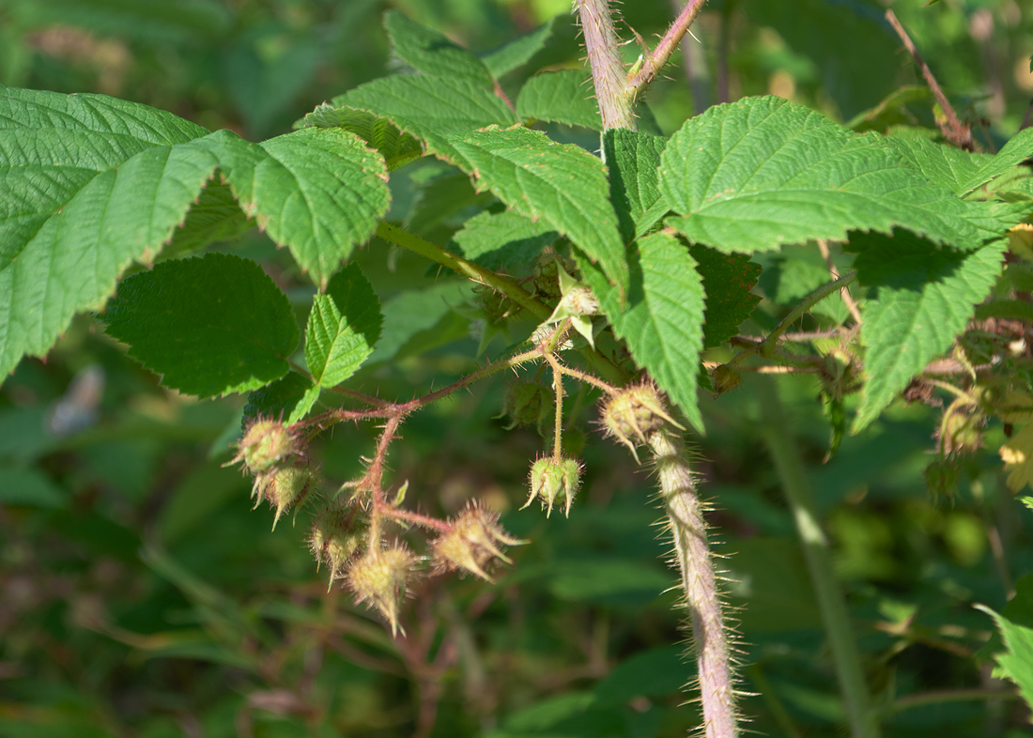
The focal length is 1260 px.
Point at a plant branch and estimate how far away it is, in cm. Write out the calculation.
Position in the image: (948, 112)
Opposite edges: (889, 10), (968, 149)
Span in pixels = √((968 − 889)² + (149 − 10)²) = 160 px
True span ≈ 3.7 cm
Depth = focal length × true span ÷ span in pixels = 1260 × 3.7 ÷ 160 = 29.1 cm
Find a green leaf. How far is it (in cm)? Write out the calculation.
Position in the image: (799, 184)
Opposite edges: (663, 162), (1016, 218)
Span in pixels = √((1016 − 663)² + (218 − 162)²) = 357 px
True span ≈ 6.4 cm
Depth = focal length × true span ÷ span in pixels = 1260 × 6.4 ÷ 357 = 22.6 cm
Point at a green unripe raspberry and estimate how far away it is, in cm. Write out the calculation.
Position in the image: (555, 482)
Opposite edges: (522, 509), (571, 458)
Span in pixels = √((571 − 522)² + (509 − 458)²) = 71 px
True span ≈ 1.3 cm
Depth = focal length × true span ÷ span in pixels = 1260 × 1.3 ÷ 71 = 23.1 cm
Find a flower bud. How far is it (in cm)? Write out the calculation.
Position in the image: (383, 579)
Opposite edges: (389, 546), (392, 633)
Span in pixels = √((392 − 389)² + (633 − 546)²) = 87 px
True span ≈ 1.6 cm
Depth = focal length × true span ÷ span in pixels = 1260 × 1.6 ÷ 87 = 23.2 cm
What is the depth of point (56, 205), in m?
0.215
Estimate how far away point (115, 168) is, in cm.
22.0
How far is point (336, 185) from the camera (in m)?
0.213
